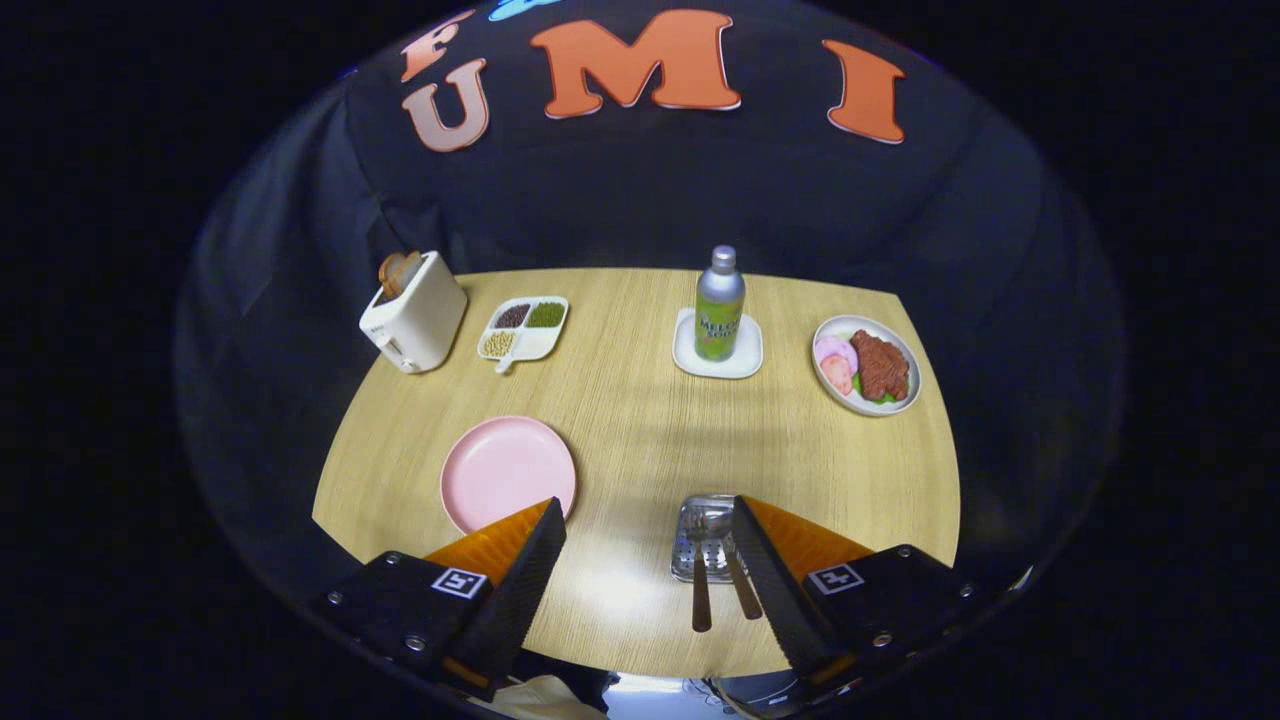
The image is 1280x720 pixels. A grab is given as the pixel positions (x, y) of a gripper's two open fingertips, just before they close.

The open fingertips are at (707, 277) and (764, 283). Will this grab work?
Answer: No

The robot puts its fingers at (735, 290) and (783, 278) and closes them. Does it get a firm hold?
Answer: No

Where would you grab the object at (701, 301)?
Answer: [[694, 272], [750, 276]]

